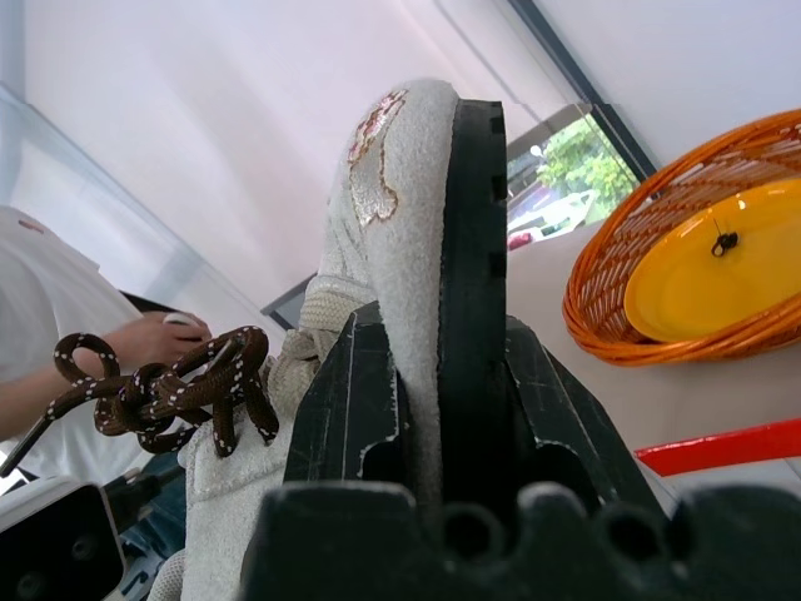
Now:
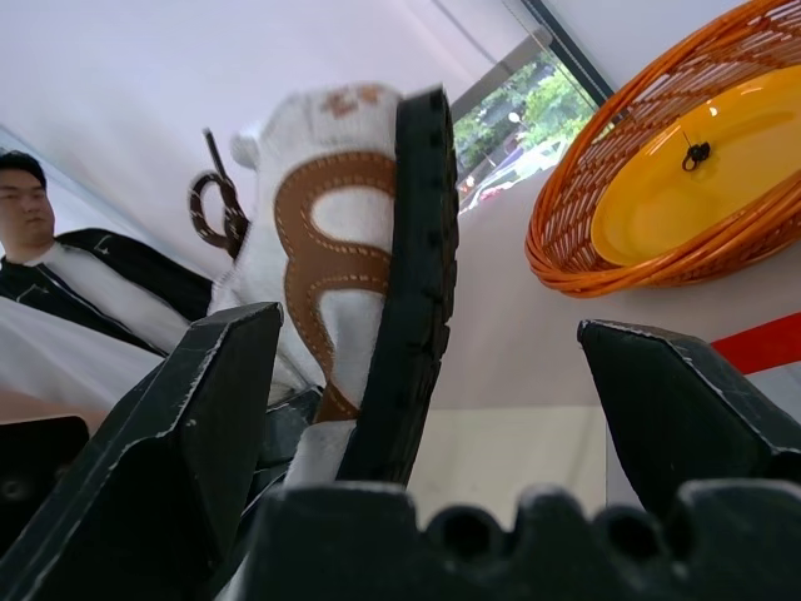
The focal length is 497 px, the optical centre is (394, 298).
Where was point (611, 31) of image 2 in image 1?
[648, 104]
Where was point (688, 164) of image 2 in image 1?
[717, 250]
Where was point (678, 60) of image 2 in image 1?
[713, 153]
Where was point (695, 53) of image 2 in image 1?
[729, 149]
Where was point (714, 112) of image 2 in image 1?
[742, 205]
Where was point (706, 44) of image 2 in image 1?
[740, 143]
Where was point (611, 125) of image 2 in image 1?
[647, 202]
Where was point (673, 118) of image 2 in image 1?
[705, 203]
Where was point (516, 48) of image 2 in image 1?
[559, 111]
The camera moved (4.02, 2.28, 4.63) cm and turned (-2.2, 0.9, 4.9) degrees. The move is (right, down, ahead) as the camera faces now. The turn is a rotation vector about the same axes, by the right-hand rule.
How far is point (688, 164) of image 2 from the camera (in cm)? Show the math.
Same point in image 1: (717, 250)
Lens distortion: small
Corrected for the turn = (717, 250) rotated by (2.2, -0.9, -4.9) degrees = (702, 204)
Disparity in y = 204 - 164 = 40 px
Pixels from centre = 204 - 298 = -94 px
Depth = (focal length * move down - pixels from centre * move ahead) / disparity = (497 * 2.28 - (-94) * 4.63) / 40 = (1133.16 - (-435.22)) / 40 = 1568.38 / 40 = 39.2 cm
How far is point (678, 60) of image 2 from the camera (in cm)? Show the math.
Same point in image 1: (713, 153)
Lens distortion: small
Corrected for the turn = (713, 153) rotated by (2.2, -0.9, -4.9) degrees = (692, 107)
Disparity in y = 107 - 60 = 47 px
Pixels from centre = 107 - 298 = -191 px
Depth = (focal length * move down - pixels from centre * move ahead) / disparity = (497 * 2.28 - (-191) * 4.63) / 47 = (1133.16 - (-884.33)) / 47 = 2017.49 / 47 = 42.9 cm
